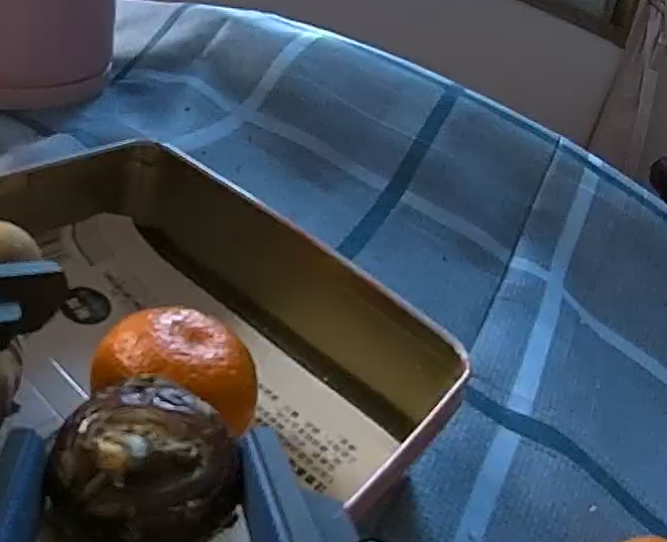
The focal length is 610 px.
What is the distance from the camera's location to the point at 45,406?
161mm

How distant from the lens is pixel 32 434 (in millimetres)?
102

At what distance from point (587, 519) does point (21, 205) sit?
235 mm

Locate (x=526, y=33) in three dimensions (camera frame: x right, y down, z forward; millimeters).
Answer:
(643, -711, 1728)

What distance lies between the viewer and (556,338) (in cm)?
28.0

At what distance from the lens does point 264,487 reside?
97 mm

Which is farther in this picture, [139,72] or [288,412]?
[139,72]

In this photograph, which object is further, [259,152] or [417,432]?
[259,152]

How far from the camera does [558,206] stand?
347mm

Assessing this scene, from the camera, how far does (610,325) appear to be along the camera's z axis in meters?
0.312

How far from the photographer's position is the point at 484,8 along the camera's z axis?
5.145ft

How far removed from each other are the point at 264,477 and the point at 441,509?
106 millimetres

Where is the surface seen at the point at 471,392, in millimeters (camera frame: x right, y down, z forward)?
(58, 47, 240)

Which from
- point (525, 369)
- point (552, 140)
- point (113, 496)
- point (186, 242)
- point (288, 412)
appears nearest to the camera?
point (113, 496)

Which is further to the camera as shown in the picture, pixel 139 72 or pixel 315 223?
pixel 139 72

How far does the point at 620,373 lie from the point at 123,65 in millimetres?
368

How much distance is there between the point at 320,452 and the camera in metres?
0.185

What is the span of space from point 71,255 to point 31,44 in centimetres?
16.7

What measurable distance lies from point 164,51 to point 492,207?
242mm

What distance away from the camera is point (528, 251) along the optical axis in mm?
329

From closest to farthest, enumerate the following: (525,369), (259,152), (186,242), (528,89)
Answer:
(186,242)
(525,369)
(259,152)
(528,89)

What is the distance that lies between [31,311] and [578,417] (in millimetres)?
221

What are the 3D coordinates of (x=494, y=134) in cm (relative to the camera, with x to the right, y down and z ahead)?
(10.5, -8.3, 36.7)
